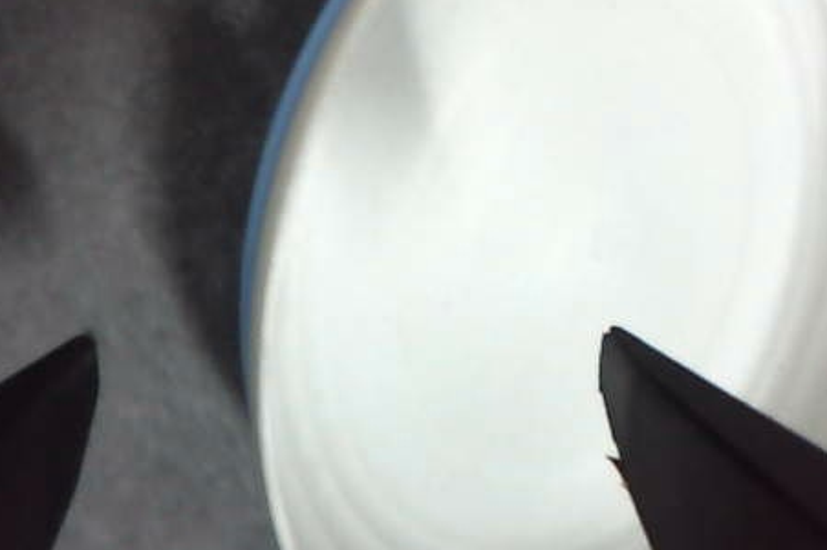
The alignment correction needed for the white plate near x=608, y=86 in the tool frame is 0.06 m to the right and 0.02 m up.
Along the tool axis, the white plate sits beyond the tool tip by 0.08 m.
